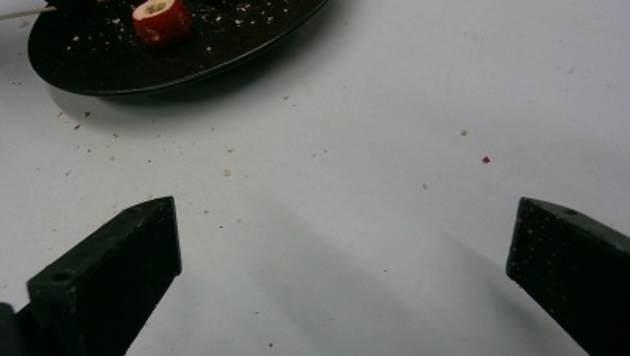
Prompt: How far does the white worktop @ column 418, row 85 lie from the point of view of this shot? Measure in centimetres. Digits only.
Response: 16.0

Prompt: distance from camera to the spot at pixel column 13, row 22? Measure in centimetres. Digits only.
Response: 27.9

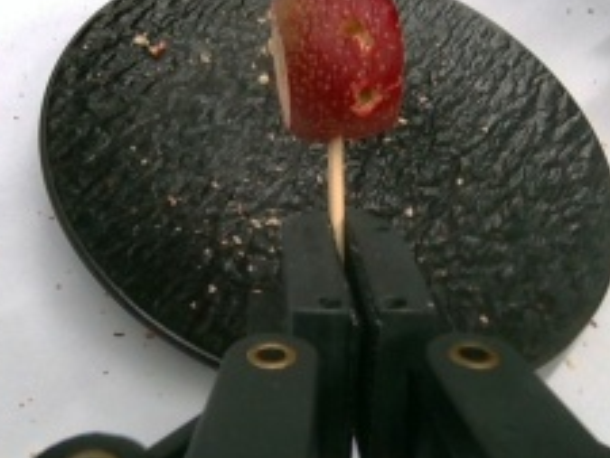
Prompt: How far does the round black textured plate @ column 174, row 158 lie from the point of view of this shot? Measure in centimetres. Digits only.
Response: 20.4

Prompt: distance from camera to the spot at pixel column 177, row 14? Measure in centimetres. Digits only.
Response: 23.9

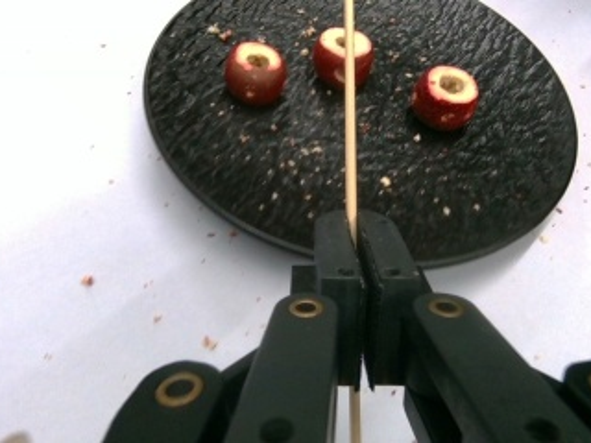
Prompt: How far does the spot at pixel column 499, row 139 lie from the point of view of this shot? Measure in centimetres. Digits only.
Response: 19.4

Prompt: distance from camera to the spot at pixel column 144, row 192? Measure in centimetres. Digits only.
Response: 18.1

